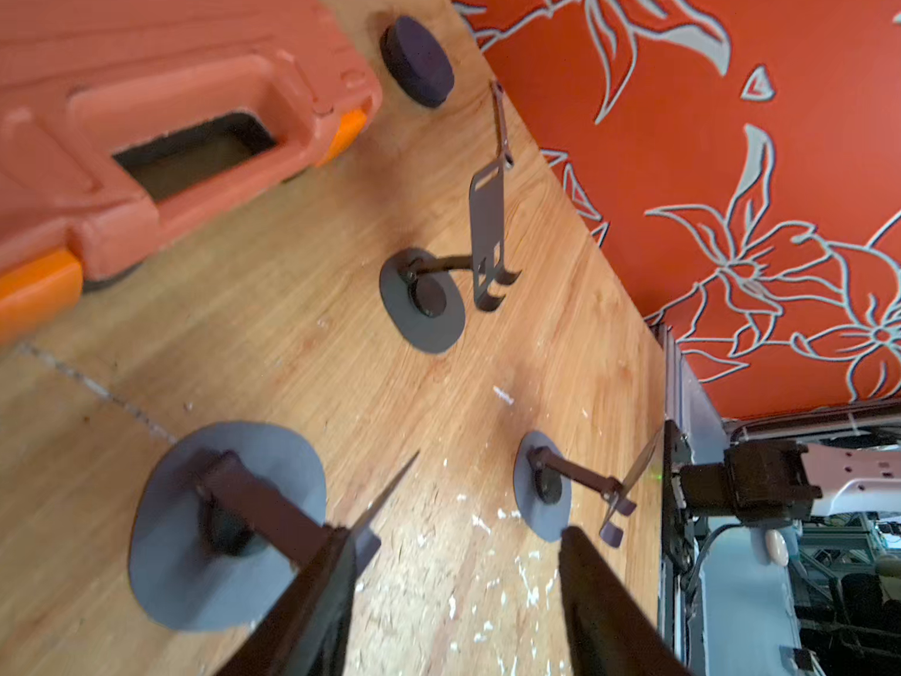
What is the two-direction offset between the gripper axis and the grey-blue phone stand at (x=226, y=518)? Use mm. It's 106 millimeters to the left and 69 millimeters down in the gripper's frame.
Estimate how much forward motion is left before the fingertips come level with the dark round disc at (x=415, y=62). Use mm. Roughly 388 millimeters.
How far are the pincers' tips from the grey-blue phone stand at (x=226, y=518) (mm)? Something like 141 millimeters.
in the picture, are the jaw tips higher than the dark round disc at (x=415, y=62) No.
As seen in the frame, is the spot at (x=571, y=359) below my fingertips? No.
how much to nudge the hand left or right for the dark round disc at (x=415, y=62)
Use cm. Just about 3.8 centimeters to the left.
